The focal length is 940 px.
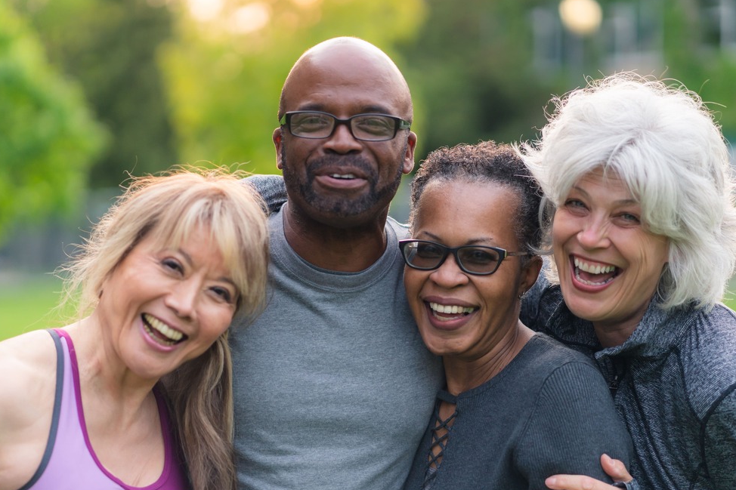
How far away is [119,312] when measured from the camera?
297cm

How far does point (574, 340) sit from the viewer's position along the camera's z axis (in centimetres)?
350

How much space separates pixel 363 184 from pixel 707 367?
1.34 m

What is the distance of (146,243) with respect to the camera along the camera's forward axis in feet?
9.82

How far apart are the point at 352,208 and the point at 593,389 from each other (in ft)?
3.55

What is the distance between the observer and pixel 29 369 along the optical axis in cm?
282

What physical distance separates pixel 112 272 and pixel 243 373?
2.01ft

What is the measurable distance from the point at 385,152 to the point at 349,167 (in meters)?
0.15

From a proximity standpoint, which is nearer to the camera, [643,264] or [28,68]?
[643,264]

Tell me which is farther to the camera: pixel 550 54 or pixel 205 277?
pixel 550 54

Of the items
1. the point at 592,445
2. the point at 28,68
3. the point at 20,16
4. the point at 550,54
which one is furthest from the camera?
the point at 550,54

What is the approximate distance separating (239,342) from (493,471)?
100 cm

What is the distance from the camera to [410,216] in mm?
3607

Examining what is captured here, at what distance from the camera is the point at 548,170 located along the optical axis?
325 cm

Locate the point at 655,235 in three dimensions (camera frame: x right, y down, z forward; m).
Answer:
(0.97, -0.03, 3.14)

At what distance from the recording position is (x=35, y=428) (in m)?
2.79

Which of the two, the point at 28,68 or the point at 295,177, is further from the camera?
the point at 28,68

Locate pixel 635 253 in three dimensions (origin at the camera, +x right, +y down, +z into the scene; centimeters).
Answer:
(90, 3, 314)

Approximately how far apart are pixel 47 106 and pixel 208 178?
14.9m

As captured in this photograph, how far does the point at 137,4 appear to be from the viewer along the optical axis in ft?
120

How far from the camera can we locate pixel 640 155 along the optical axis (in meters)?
3.04

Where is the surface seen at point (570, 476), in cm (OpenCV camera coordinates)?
(61, 70, 283)

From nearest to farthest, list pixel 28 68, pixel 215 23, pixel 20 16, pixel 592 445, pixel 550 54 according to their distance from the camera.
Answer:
pixel 592 445 < pixel 28 68 < pixel 215 23 < pixel 20 16 < pixel 550 54
